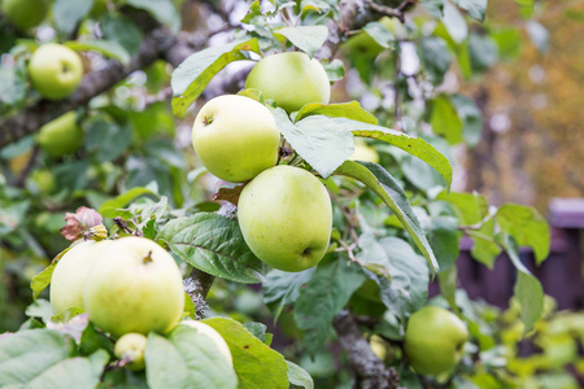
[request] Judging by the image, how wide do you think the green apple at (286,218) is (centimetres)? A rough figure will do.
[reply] 6cm
